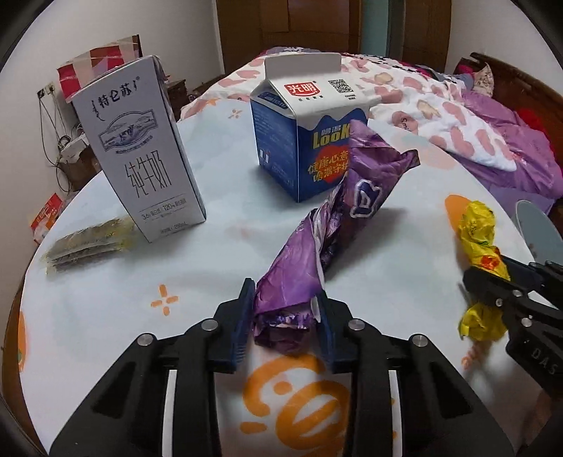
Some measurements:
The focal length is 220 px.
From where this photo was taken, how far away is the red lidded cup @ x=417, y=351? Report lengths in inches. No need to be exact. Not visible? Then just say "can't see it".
can't see it

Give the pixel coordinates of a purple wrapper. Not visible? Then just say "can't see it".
x=337, y=225

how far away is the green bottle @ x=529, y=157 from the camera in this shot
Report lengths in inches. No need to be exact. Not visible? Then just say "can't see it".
can't see it

